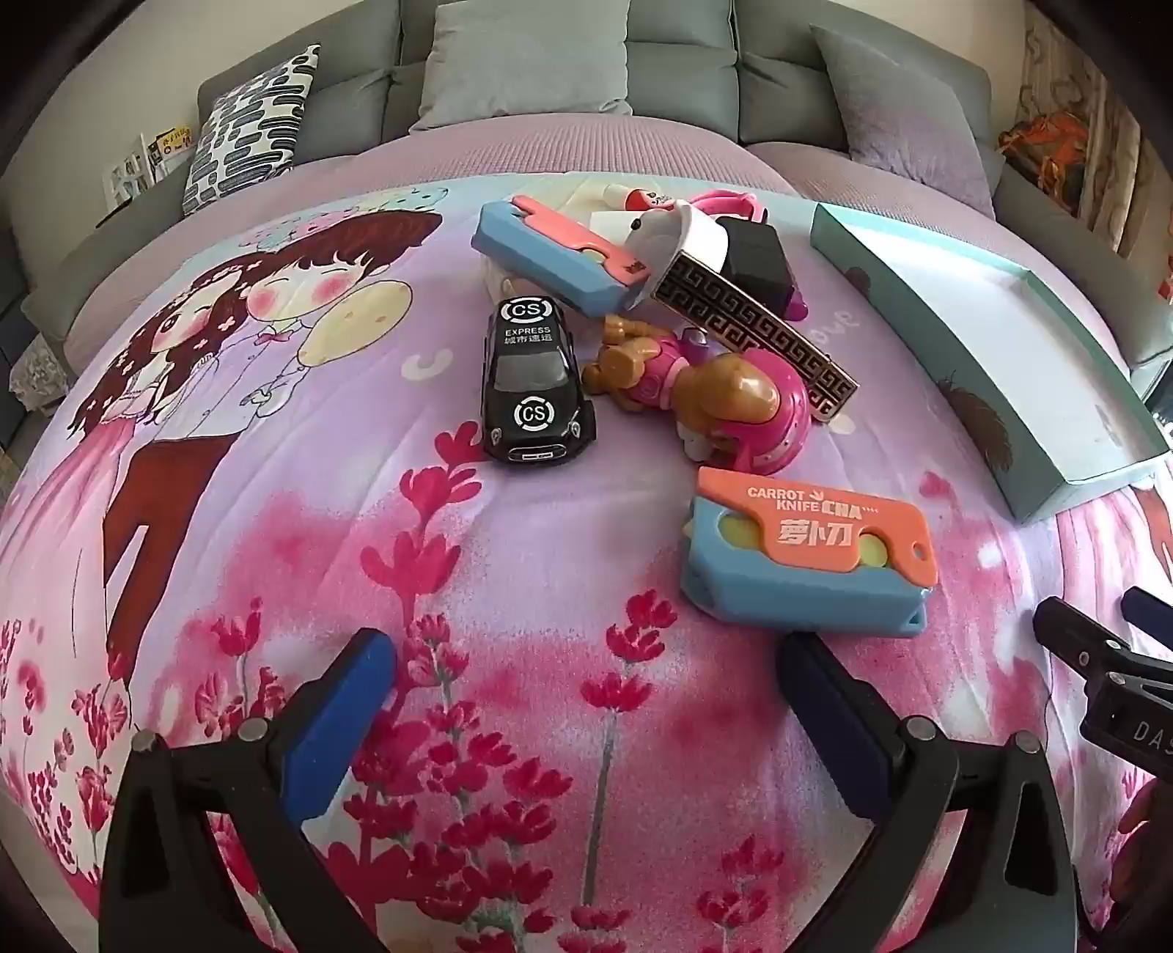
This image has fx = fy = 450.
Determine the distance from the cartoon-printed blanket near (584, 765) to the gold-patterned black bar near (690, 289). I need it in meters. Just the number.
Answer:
0.142
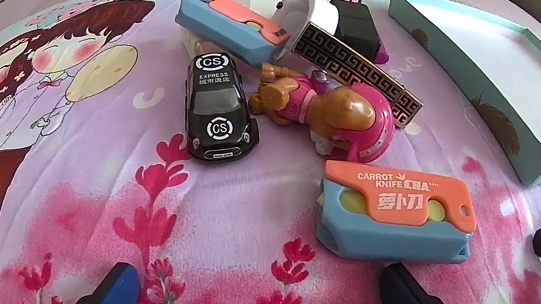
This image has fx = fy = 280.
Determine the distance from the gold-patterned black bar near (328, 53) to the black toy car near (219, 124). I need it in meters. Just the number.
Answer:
0.070
